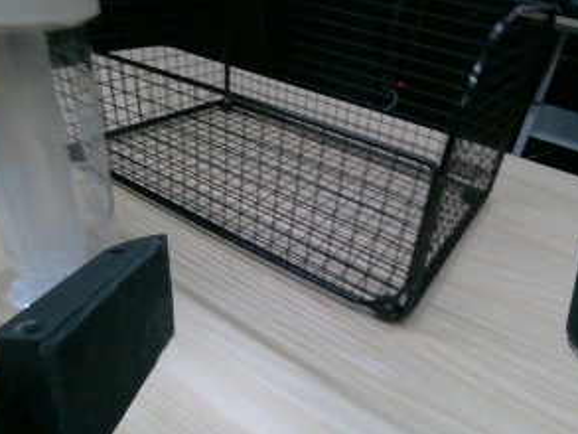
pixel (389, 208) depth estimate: 13.9 inches.
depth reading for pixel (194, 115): 19.2 inches.
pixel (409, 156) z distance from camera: 7.7 inches.
